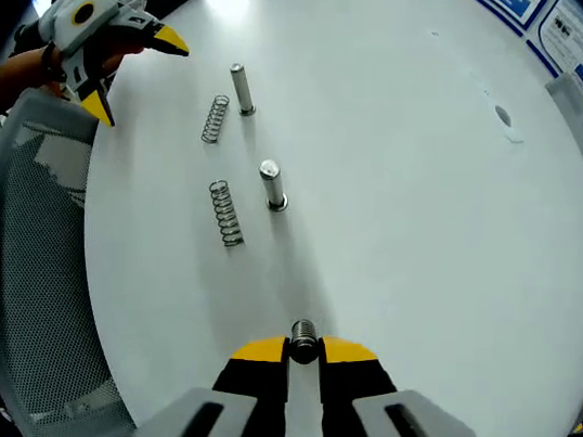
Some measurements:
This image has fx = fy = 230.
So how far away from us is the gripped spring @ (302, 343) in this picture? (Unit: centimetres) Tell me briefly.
Roughly 10.6 cm.
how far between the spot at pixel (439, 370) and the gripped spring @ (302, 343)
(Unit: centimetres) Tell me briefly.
About 14.8 cm.
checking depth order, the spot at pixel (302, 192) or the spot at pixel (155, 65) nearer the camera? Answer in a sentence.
The closer one is the spot at pixel (302, 192).
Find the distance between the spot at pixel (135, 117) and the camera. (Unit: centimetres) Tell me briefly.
Estimated at 21.6 cm.
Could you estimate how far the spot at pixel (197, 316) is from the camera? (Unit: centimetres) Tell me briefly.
15.9 cm or so.
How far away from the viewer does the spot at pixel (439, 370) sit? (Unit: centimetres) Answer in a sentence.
It's 13.9 cm away.
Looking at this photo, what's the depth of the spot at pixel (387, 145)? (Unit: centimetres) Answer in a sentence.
That's 19.4 cm.
